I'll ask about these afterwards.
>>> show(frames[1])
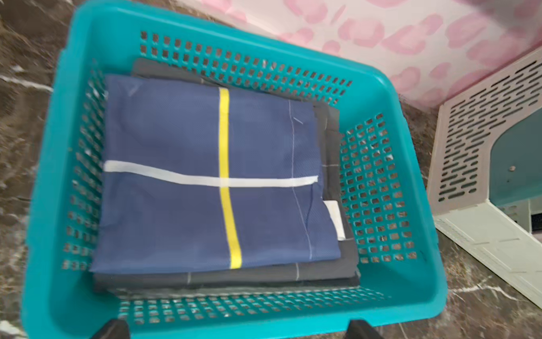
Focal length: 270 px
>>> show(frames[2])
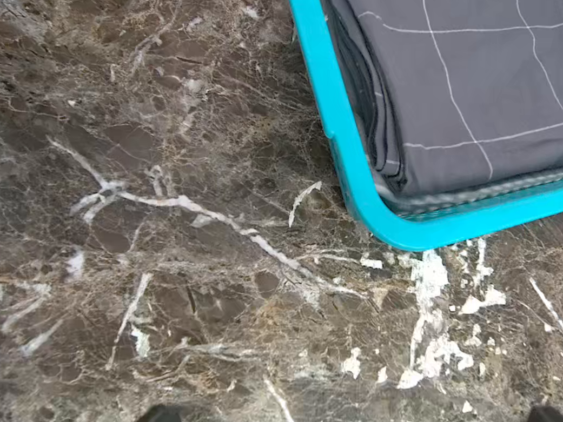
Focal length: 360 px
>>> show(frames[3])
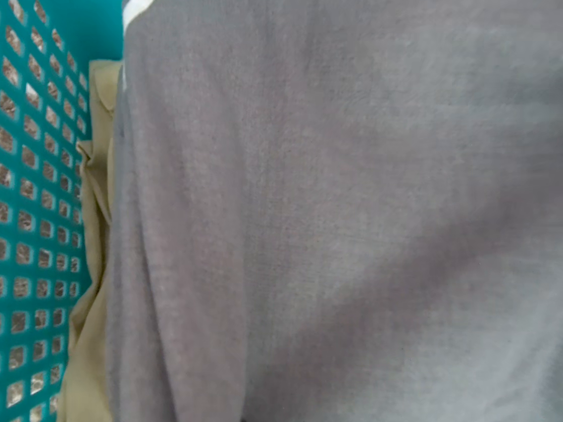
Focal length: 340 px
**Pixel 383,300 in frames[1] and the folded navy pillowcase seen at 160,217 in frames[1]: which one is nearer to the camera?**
the folded navy pillowcase seen at 160,217 in frames[1]

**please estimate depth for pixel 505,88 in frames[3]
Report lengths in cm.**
11.2 centimetres

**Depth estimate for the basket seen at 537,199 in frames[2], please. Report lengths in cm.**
18.1 centimetres

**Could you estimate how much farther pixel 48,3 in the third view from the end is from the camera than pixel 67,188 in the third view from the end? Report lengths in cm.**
13.9 centimetres

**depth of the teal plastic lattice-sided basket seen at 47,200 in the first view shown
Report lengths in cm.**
15.0 centimetres

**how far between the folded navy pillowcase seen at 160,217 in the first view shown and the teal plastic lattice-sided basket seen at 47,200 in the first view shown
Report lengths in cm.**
7.3 centimetres

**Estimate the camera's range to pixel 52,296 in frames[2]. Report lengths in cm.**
24.2 centimetres

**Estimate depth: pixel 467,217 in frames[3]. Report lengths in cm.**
10.8 centimetres

